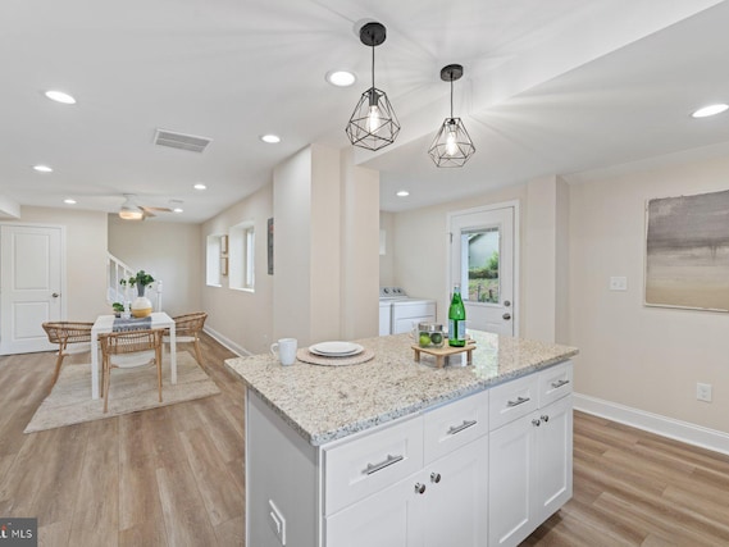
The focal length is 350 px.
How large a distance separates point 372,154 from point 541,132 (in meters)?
1.14

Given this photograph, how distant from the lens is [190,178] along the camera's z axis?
3.97 meters

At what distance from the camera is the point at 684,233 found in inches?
109

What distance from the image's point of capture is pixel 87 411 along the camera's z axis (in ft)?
10.4

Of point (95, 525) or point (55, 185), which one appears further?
point (55, 185)

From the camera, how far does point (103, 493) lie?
2.05m

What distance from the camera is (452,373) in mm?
1482

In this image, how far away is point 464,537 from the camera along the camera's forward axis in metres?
1.37

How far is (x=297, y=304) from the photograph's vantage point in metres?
3.06

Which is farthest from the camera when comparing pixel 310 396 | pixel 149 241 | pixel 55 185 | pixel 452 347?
pixel 149 241

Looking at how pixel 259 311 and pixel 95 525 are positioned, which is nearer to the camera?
pixel 95 525

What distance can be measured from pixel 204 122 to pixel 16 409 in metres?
3.24

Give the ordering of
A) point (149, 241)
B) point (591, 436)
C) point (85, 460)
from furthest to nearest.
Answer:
point (149, 241)
point (591, 436)
point (85, 460)

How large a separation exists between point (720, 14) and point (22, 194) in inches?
261

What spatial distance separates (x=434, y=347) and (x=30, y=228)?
6.81 meters

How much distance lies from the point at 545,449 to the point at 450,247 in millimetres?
3008

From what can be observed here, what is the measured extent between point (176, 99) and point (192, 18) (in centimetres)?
81

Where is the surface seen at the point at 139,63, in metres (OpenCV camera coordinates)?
(-1.15, -1.07, 1.78)

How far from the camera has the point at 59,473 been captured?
7.36ft

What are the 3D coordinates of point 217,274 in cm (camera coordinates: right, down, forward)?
(-290, 2, 688)

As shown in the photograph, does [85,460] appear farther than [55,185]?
No

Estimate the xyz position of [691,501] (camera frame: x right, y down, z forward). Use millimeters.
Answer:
(1875, 1310, 2058)

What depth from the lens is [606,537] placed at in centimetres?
177
